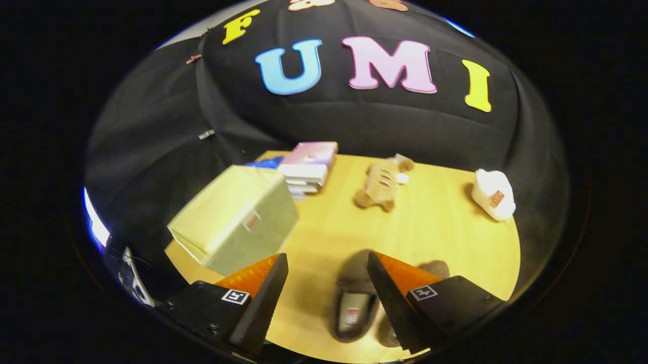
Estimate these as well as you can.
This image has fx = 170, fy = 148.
viewer distance to pixel 361,289: 26.7 centimetres.
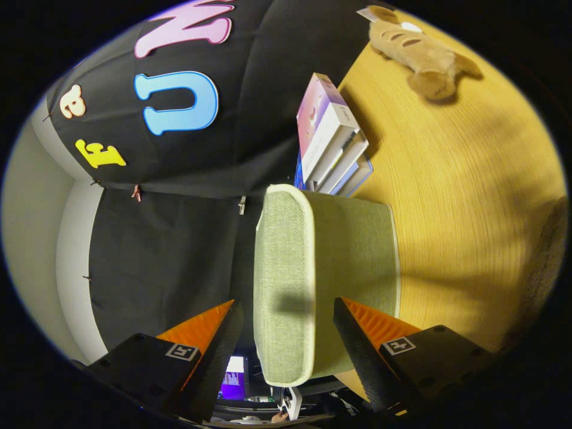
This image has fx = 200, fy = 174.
viewer distance to pixel 434,325: 14.0 centimetres.
